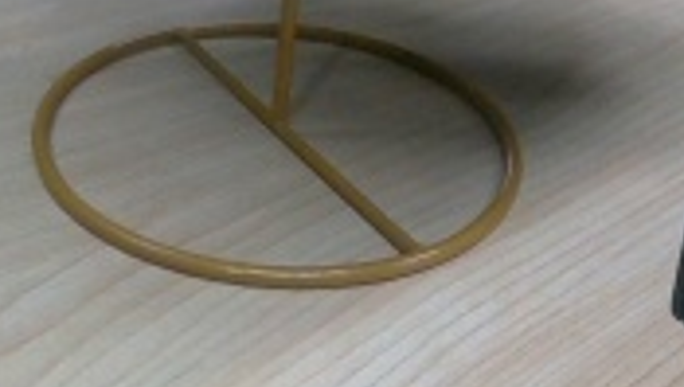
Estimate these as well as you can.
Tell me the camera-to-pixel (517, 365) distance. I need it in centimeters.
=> 21.0 cm
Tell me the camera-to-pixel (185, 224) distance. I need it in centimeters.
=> 23.8 cm
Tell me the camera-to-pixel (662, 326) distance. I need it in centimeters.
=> 22.8 cm
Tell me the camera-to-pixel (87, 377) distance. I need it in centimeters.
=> 18.9 cm
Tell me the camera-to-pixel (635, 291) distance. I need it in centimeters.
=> 23.9 cm
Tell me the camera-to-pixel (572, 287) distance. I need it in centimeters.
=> 23.8 cm
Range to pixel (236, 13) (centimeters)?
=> 36.6 cm
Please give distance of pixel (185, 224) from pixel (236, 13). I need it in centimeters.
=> 15.5 cm
